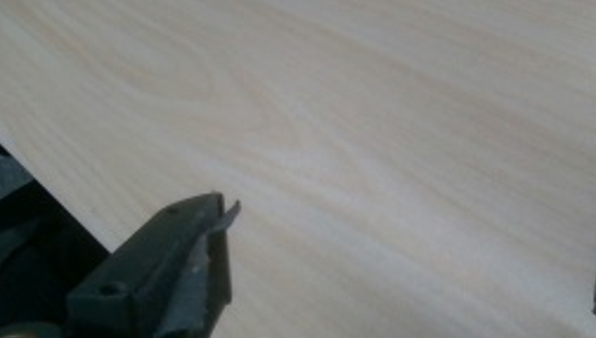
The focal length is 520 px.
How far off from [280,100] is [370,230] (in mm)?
63

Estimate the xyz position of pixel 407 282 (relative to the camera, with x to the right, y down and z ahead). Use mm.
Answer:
(30, 31, 135)

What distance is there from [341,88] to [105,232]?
0.302 feet

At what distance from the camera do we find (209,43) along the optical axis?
0.703 feet

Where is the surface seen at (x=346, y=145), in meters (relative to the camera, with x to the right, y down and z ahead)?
(0.016, -0.008, 0.166)

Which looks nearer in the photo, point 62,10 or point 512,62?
point 512,62

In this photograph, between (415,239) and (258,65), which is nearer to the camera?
(415,239)

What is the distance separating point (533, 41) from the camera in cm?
16.6

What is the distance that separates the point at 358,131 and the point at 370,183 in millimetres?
21

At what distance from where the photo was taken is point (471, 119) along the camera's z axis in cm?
15.7

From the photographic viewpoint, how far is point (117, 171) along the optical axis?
191 mm

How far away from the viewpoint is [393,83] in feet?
0.571

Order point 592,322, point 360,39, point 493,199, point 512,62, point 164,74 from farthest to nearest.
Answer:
1. point 164,74
2. point 360,39
3. point 512,62
4. point 493,199
5. point 592,322

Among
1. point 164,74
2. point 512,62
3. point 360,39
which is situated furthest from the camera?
point 164,74

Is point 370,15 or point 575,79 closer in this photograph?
point 575,79

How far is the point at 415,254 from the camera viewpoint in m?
0.139

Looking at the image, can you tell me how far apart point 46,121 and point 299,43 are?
0.345 feet

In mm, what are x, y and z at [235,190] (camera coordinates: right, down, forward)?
(-20, 7, 170)

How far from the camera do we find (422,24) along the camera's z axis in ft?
0.608

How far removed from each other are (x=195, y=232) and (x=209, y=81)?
12.6 cm

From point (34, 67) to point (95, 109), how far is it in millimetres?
50

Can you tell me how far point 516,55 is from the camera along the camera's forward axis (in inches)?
6.50

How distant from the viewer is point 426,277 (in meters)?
0.134
